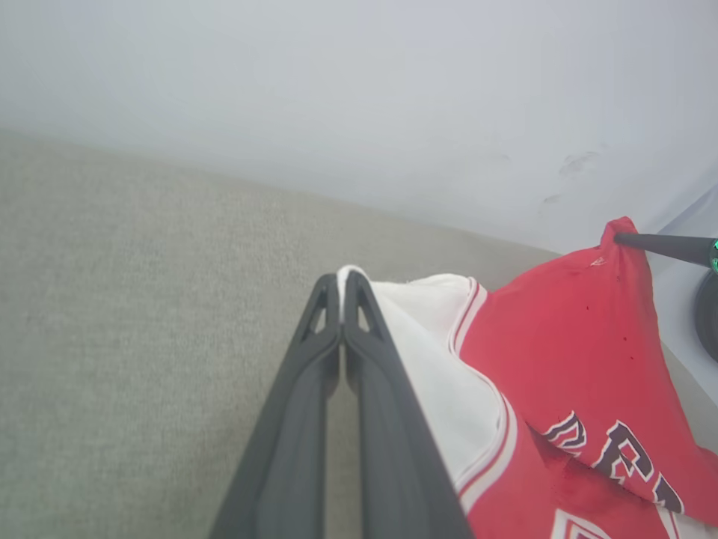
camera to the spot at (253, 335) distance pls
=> Maybe 25.4 cm.
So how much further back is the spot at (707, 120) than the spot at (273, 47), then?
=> 30.4 cm farther.
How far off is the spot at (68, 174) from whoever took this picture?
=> 30.5 cm from the camera.
